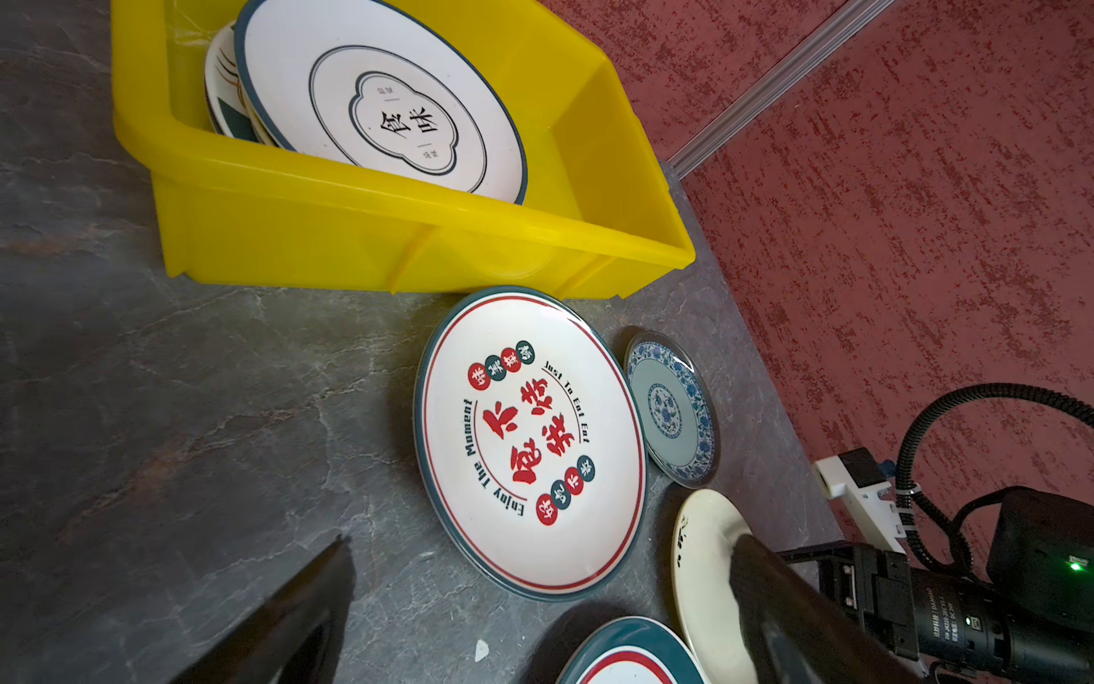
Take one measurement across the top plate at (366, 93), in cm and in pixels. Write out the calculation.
Physical size ≈ 17.9 cm
Opposite edges: (235, 51), (510, 117)
Apparent size = √((510 − 235)² + (117 − 51)²) = 283 px
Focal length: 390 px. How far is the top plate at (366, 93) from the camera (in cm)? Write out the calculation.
Distance = focal length × physical size ÷ apparent size = 390 × 17.9 ÷ 283 = 24.7 cm
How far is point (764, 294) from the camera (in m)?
0.711
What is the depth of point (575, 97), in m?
0.433
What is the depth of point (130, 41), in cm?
11.9
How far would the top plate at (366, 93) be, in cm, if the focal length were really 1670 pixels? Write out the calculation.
Distance = focal length × physical size ÷ apparent size = 1670 × 17.9 ÷ 283 = 105.6 cm
